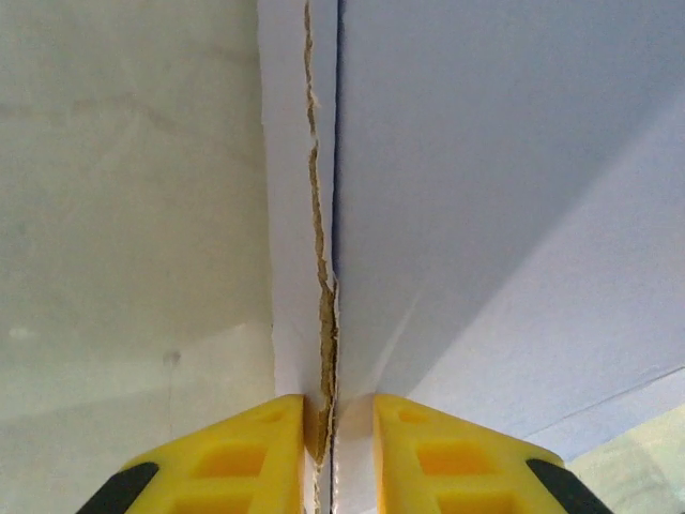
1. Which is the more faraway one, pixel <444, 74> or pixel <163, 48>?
I'd go with pixel <444, 74>.
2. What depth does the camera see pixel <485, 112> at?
Approximately 11.0 cm.
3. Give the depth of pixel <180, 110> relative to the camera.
I'd estimate 8.6 cm.
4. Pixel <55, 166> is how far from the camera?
8.1 cm or so.
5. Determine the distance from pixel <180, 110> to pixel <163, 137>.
Close to 0.7 cm.
